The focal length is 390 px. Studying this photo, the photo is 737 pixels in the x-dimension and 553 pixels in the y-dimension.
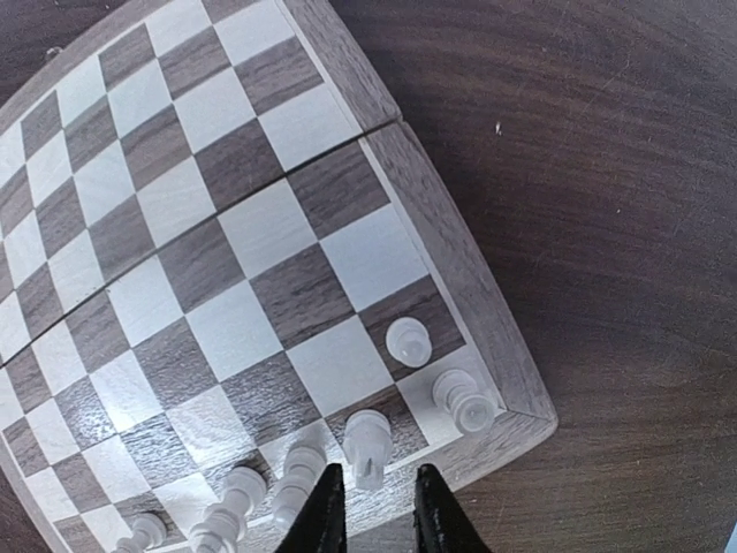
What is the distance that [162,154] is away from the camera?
0.143 m

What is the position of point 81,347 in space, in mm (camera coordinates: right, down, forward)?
(-132, 33, 140)

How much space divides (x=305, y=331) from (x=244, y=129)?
8.3 centimetres

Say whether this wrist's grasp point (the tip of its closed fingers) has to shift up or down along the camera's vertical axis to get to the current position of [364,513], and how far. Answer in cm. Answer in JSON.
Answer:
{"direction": "down", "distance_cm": 4.4}

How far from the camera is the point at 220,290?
142 mm

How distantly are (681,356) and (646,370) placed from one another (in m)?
0.028

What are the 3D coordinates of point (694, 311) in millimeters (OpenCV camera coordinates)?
(183, 22, 170)

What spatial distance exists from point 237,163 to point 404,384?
107 mm

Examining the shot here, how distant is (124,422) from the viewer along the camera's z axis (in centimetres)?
13.9

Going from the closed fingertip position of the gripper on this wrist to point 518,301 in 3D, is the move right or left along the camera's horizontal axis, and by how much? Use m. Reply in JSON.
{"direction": "right", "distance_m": 0.064}

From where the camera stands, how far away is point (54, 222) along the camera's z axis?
14.2cm

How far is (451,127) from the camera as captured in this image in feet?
0.562

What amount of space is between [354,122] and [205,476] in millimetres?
158

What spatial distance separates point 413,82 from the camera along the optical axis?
0.172 meters

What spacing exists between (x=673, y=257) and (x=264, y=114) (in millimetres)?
217

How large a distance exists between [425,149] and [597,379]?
140mm

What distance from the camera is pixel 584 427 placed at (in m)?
0.167

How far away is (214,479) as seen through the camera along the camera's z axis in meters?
0.140

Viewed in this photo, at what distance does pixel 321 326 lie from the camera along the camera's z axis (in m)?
0.142

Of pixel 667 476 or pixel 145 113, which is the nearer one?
pixel 145 113

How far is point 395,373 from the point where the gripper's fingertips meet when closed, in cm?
5.3

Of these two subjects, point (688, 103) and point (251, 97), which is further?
point (688, 103)

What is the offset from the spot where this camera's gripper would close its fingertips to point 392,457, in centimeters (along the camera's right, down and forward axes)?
(0.5, 1.7, 4.9)

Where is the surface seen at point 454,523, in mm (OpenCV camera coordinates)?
(15, 48, 64)

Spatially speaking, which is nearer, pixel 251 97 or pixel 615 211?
pixel 251 97
